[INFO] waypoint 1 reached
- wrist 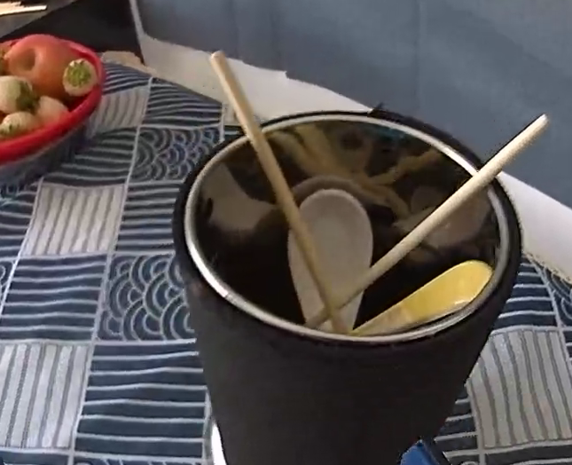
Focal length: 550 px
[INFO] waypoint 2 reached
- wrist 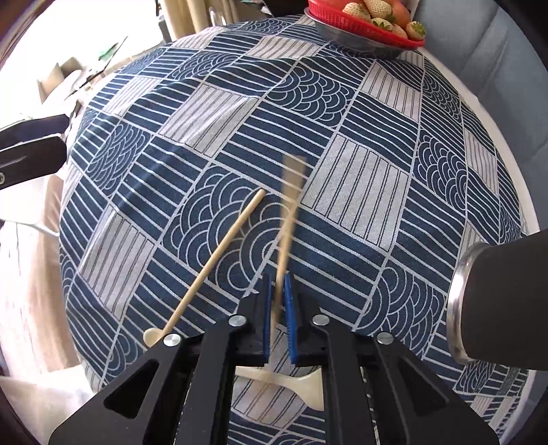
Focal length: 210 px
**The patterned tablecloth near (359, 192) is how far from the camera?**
Roughly 0.144 m.

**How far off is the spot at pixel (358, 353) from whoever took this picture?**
Roughly 0.064 m.

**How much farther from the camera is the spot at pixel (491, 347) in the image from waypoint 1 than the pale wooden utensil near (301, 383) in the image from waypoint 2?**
0.206 m.

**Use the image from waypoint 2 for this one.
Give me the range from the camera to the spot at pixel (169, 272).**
Roughly 0.132 m.

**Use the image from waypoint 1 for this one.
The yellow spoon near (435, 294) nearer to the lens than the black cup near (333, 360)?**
No.

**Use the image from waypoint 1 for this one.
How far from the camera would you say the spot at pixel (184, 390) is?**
Roughly 0.293 m.

